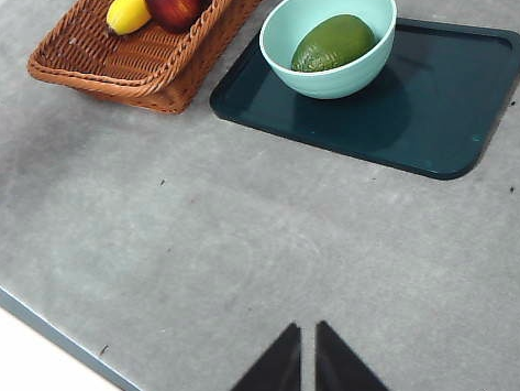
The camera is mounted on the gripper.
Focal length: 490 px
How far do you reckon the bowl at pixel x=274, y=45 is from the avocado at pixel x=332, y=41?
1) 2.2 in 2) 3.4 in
1

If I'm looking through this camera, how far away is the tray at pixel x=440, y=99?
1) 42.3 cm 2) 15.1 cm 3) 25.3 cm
1

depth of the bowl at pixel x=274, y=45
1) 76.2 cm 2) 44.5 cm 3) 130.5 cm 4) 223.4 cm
2

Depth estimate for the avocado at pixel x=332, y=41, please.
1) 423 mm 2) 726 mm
1

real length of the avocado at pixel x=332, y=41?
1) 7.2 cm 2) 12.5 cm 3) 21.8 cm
1

